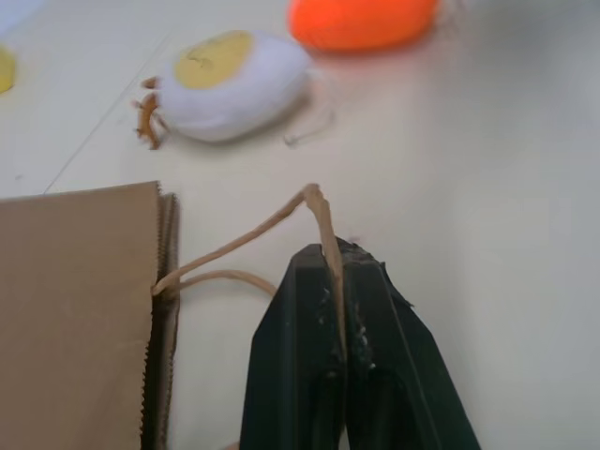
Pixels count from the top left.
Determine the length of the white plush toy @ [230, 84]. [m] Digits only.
0.110
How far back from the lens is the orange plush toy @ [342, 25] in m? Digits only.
0.218
